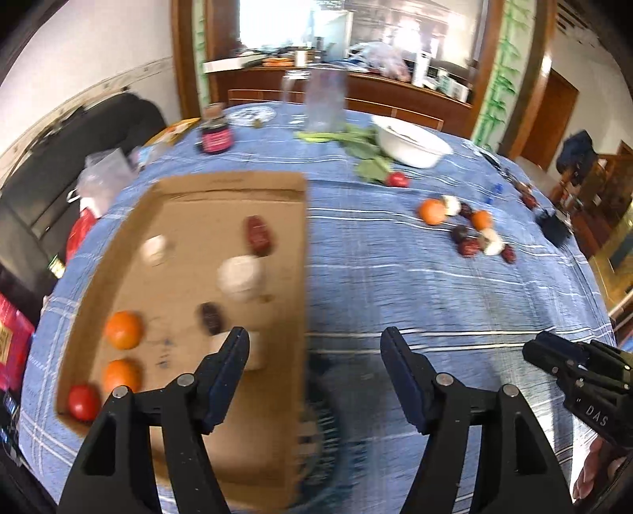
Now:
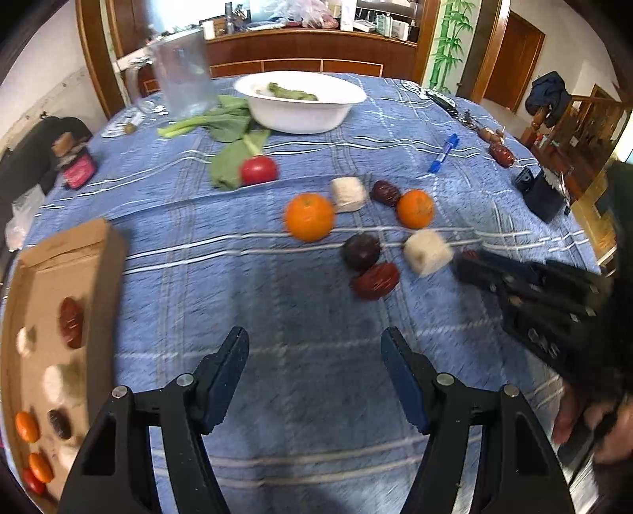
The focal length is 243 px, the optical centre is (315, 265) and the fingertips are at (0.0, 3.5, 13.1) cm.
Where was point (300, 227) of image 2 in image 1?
[430, 216]
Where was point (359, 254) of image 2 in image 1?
[461, 234]
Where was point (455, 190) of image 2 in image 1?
[500, 216]
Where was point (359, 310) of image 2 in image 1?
[461, 261]
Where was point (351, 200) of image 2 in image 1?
[452, 208]
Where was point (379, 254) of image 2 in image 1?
[469, 236]
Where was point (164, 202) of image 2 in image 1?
[338, 181]
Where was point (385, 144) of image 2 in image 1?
[459, 183]
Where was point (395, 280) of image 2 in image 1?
[477, 250]
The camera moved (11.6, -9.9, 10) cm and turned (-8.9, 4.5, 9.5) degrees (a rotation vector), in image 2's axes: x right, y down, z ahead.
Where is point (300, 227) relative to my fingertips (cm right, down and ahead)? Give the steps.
In image 1: (430, 216)
Lens distortion: too large to triangulate
Depth ≈ 16.4 cm
Right of the camera = (x − centre x) × depth / focal length = (300 − 315) × 16.4 / 243 = -1.0 cm
Down from the camera = (y − centre y) × depth / focal length = (227 − 265) × 16.4 / 243 = -2.6 cm
Offset = (right, down, depth) − fingertips = (-1.0, -2.6, 16.4) − (0.0, 3.5, 13.1) = (-1.0, -6.1, 3.3) cm
Between the fingers? no
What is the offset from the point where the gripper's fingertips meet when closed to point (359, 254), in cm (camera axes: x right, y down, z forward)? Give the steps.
In image 1: (461, 234)
Lens distortion: too large to triangulate
Depth ≈ 15.5 cm
Right of the camera = (x − centre x) × depth / focal length = (359 − 315) × 15.5 / 243 = 2.8 cm
Down from the camera = (y − centre y) × depth / focal length = (254 − 265) × 15.5 / 243 = -0.7 cm
Offset = (right, down, depth) − fingertips = (2.8, -0.7, 15.5) − (0.0, 3.5, 13.1) = (2.8, -4.2, 2.4) cm
Between the fingers? no
